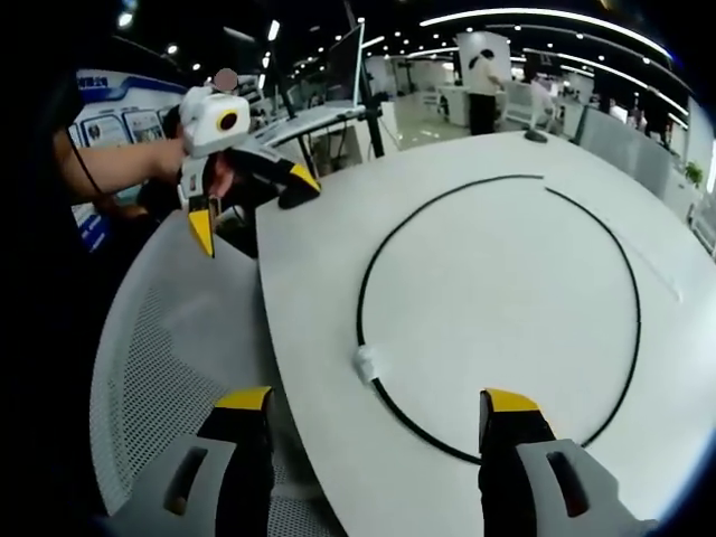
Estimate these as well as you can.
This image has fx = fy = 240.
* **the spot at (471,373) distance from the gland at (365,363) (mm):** 99
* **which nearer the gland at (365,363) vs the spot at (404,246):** gland at (365,363)
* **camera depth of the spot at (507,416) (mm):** 69
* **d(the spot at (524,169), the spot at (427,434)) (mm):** 576
